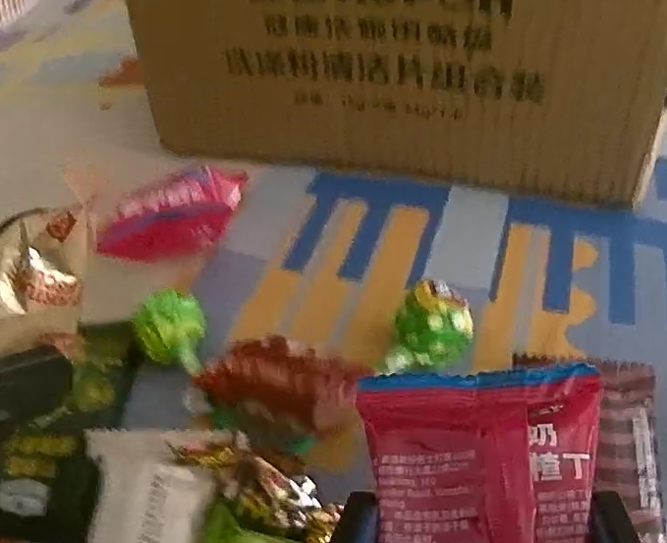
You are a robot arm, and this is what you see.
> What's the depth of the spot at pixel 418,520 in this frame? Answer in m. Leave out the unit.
0.106
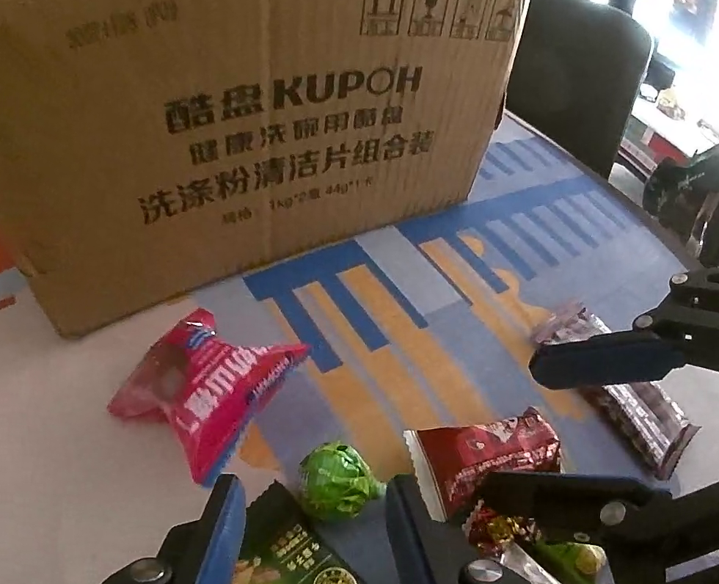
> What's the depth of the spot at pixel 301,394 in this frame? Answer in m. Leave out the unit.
0.169
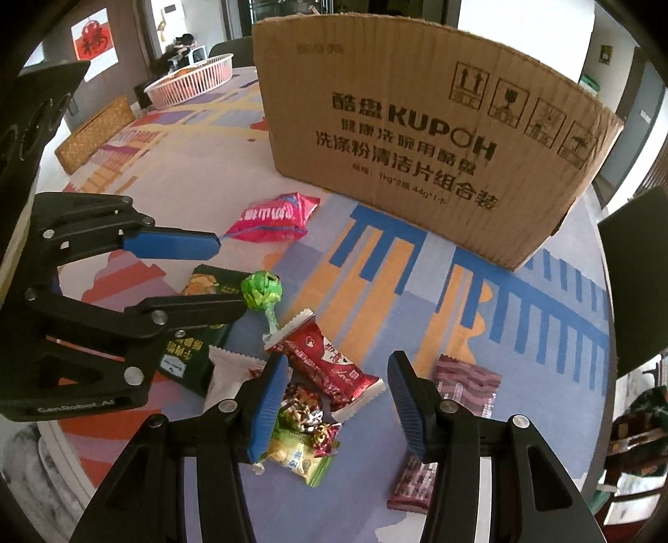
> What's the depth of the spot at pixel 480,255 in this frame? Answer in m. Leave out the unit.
0.179
